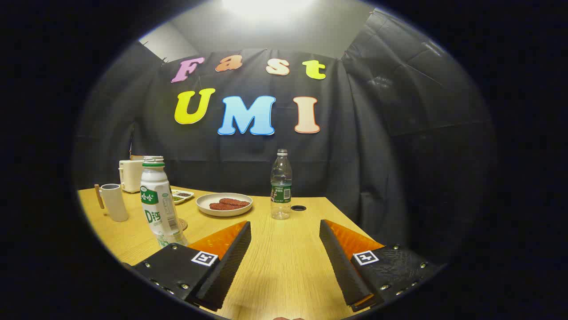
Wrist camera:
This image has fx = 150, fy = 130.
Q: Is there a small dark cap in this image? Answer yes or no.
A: Yes.
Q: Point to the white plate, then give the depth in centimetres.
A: (224, 204), 46.9 centimetres
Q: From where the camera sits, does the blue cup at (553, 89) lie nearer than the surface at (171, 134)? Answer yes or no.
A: I can't answer that: there isn't a blue cup in the photo.
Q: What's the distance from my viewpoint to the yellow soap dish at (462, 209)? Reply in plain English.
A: I can't spot any yellow soap dish.
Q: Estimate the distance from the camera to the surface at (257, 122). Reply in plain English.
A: 79.0 centimetres, roughly.
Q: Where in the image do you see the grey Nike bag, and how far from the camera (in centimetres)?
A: I'd need a view that shows the grey Nike bag, and this one doesn't.
